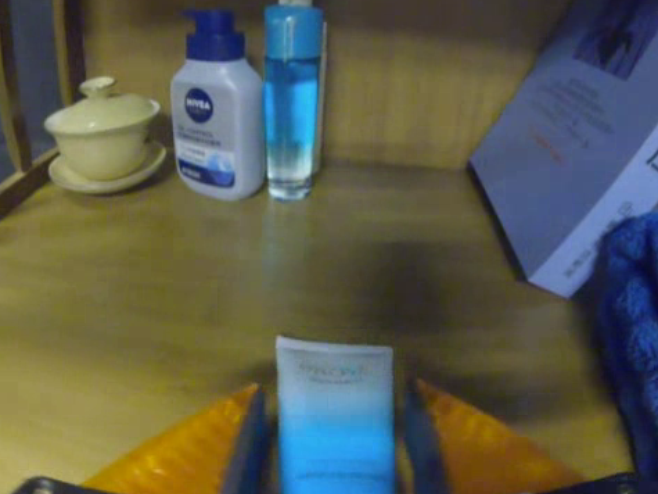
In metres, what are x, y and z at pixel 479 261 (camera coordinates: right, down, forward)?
(0.090, 0.011, 0.260)

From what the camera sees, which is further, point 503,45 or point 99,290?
point 503,45

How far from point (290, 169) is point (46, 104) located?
0.217 metres

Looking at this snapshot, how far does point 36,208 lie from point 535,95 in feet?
1.228

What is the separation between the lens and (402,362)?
0.629ft

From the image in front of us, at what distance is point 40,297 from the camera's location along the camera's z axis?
0.673 feet

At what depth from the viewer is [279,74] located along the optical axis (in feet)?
0.850

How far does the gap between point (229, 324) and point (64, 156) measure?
19.6 cm

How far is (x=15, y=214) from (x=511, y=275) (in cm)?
33.4

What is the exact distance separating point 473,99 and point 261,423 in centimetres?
31.3

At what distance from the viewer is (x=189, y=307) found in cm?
21.3

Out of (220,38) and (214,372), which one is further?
(220,38)

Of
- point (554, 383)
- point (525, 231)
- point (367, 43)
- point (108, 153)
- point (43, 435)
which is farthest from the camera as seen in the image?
point (367, 43)

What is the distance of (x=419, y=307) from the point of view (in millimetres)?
224

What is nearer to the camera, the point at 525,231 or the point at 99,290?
the point at 99,290

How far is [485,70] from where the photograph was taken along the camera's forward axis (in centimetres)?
31.6

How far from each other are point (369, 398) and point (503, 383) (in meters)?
0.070

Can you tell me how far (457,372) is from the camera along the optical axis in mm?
187

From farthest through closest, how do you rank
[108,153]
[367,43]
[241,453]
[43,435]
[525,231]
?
[367,43], [108,153], [525,231], [43,435], [241,453]

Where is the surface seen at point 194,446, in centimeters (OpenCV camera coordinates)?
(-3.6, 6.1, 10.6)

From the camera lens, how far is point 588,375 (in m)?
0.182

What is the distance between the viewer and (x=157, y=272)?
0.768ft

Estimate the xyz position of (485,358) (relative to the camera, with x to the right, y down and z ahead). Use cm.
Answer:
(7.1, 5.9, 19.3)
